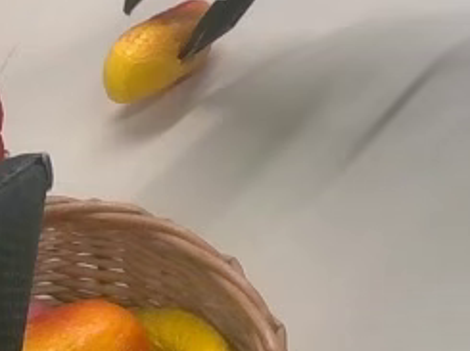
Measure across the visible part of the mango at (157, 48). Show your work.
Physical size: about 4.6 cm
Edges: (144, 21), (175, 83)
Size in pixels = sqrt((175 - 144)^2 + (83 - 21)^2) = 69 px
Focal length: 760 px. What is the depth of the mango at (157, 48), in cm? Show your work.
Depth = focal length * physical size / size in pixels = 760 * 4.6 / 69 = 50.7 cm
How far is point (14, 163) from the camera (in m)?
0.091
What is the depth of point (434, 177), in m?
0.440
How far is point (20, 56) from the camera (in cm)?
59.2
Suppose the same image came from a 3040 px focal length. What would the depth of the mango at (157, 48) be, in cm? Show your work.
Depth = focal length * physical size / size in pixels = 3040 * 4.6 / 69 = 202.7 cm
